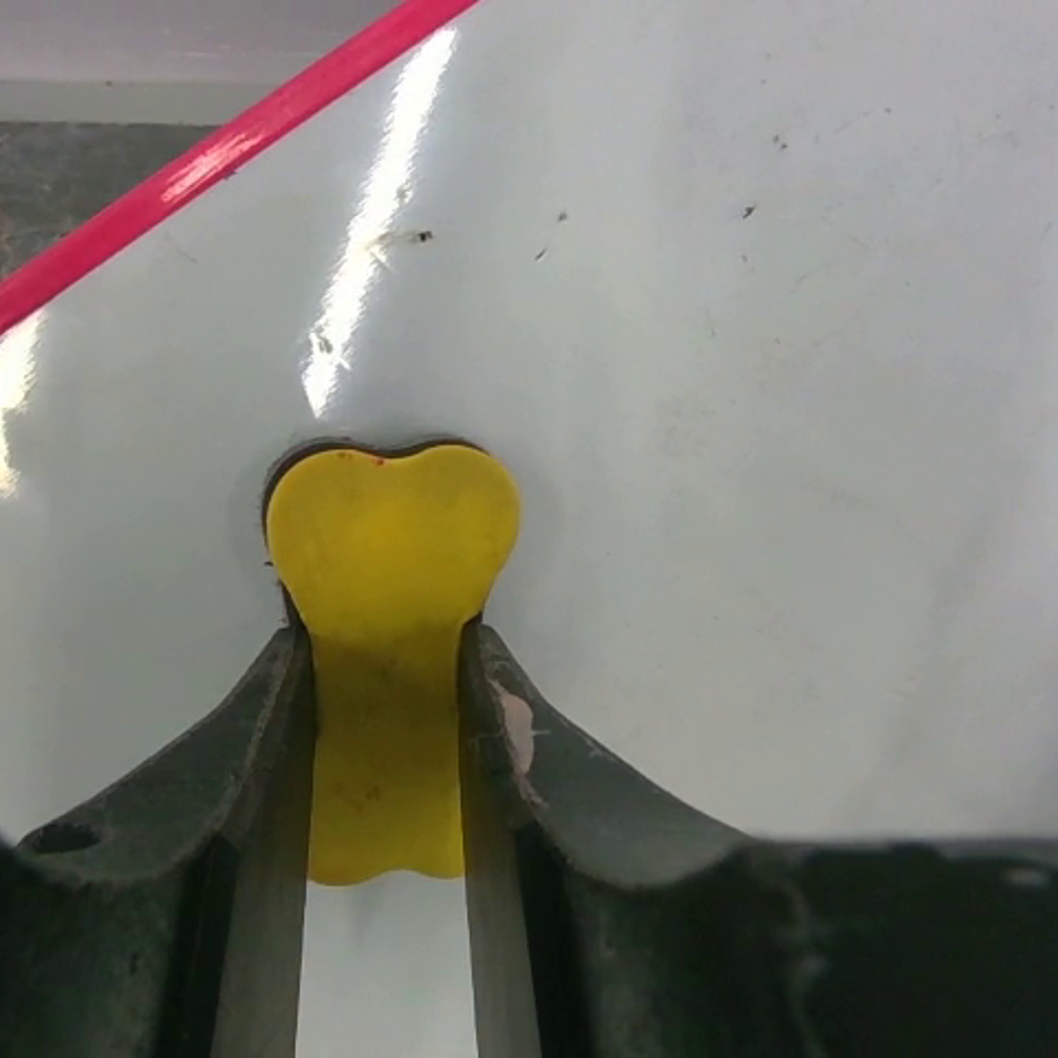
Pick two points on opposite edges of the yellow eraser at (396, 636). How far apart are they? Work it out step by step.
Physical size ≈ 6.2 cm
Edges: (389, 455), (406, 869)
Size in the image = √((406 - 389)² + (869 - 455)²) = 414 px
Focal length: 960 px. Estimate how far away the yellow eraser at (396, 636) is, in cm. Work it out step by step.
Depth = focal length · physical size / size in the image = 960 · 6.2 / 414 = 14.4 cm
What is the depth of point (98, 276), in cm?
13.0
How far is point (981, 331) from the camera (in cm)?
16.5
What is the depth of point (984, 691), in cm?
19.0
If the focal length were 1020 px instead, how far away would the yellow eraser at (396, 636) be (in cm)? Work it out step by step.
Depth = focal length · physical size / size in the image = 1020 · 6.2 / 414 = 15.3 cm
